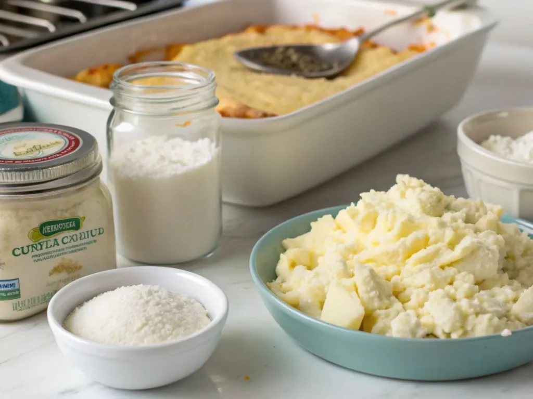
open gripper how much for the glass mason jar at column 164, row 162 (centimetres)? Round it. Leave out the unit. 7
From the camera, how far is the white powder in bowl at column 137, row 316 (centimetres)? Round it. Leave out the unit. 61
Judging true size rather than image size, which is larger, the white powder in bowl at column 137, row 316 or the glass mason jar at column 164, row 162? glass mason jar
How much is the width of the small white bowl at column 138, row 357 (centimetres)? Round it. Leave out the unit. 9
